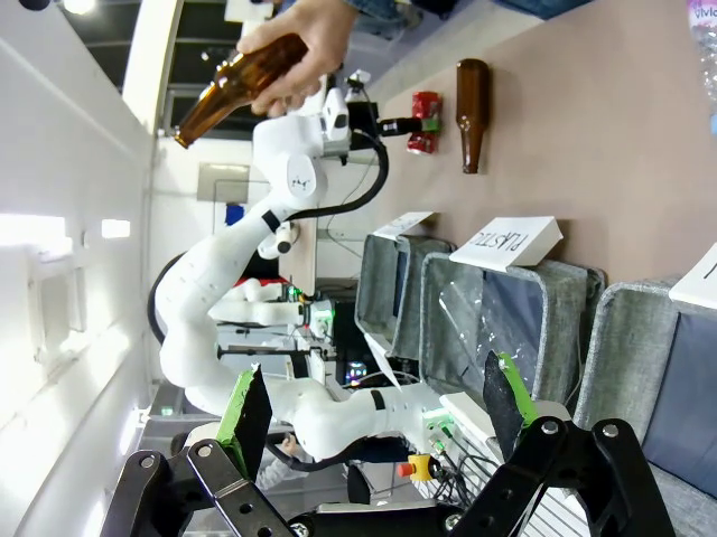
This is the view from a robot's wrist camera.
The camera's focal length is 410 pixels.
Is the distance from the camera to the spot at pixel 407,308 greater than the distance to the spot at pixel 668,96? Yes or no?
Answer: Yes.
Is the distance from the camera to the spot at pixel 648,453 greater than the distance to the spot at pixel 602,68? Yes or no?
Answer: No.
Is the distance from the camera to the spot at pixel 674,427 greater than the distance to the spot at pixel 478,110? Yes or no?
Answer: No.
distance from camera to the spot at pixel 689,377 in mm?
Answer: 262
